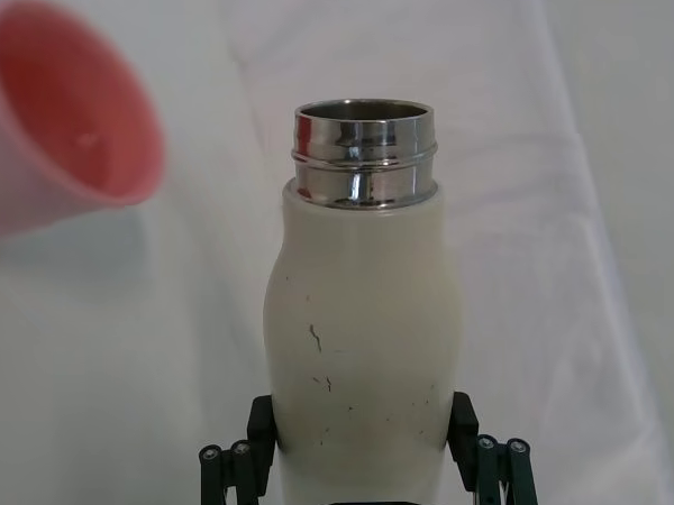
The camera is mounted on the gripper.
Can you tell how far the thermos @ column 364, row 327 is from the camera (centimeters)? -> 11.8
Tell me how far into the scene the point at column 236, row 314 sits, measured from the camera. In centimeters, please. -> 34.4
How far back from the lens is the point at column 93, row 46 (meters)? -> 0.158
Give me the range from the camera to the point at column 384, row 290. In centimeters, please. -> 11.6
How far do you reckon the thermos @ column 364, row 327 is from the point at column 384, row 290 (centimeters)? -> 1.2
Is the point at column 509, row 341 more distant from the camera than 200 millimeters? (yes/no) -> Yes.
